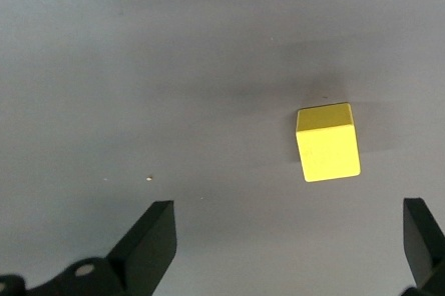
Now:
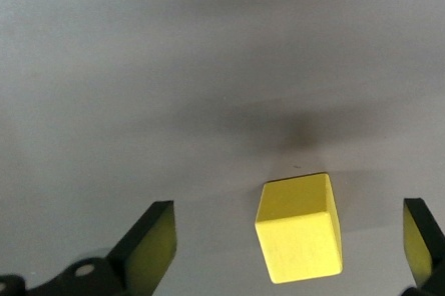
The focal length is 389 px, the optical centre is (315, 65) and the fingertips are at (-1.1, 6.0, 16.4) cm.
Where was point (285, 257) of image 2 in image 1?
[317, 160]
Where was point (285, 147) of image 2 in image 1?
[314, 81]
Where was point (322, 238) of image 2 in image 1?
[346, 146]
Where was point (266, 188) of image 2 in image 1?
[300, 113]
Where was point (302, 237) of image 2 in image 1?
[331, 145]
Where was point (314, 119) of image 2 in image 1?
[338, 62]
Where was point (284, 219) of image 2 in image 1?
[318, 129]
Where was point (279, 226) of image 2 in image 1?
[313, 134]
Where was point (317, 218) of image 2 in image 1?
[344, 129]
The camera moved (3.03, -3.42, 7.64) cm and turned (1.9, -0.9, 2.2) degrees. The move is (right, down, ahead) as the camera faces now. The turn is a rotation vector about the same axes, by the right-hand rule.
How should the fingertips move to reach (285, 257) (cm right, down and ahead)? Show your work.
Match in image 1: (317, 160)
Lens distortion: small
With the camera's turn undone = (317, 160) rotated by (-1.9, 0.9, -2.2) degrees = (327, 174)
Parallax in y = 174 - 257 = -83 px
Pixels from centre = 174 - 65 = 109 px
Depth = (focal length * move down - pixels from centre * move ahead) / parallax = (389 * (-3.42) - 109 * 7.64) / (-83) = (-1330.38 - 832.76) / (-83) = -2163.14 / (-83) = 26.1 cm
Right of the camera = (x - centre x) * depth / focal length = (285 - 315) * 26.1 / 389 = -2.0 cm
Down from the camera = (y - centre y) * depth / focal length = (257 - 65) * 26.1 / 389 = 12.9 cm
Offset = (right, down, depth) - fingertips = (-2.0, 12.9, 26.1) - (-1.1, 6.0, 16.4) = (-0.9, 6.9, 9.7) cm
Would closing now pinch that exact spot? no
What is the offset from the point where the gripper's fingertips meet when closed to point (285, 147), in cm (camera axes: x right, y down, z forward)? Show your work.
Match in image 1: (314, 81)
Lens distortion: small
With the camera's turn undone = (314, 81) rotated by (-1.9, 0.9, -2.2) degrees = (321, 94)
Parallax in y = 94 - 147 = -53 px
Pixels from centre = 94 - 65 = 29 px
Depth = (focal length * move down - pixels from centre * move ahead) / parallax = (389 * (-3.42) - 29 * 7.64) / (-53) = (-1330.38 - 221.56) / (-53) = -1551.94 / (-53) = 29.3 cm
Right of the camera = (x - centre x) * depth / focal length = (285 - 315) * 29.3 / 389 = -2.3 cm
Down from the camera = (y - centre y) * depth / focal length = (147 - 65) * 29.3 / 389 = 6.2 cm
Offset = (right, down, depth) - fingertips = (-2.3, 6.2, 29.3) - (-1.1, 6.0, 16.4) = (-1.2, 0.2, 12.9) cm
Would closing now pinch that exact spot? no
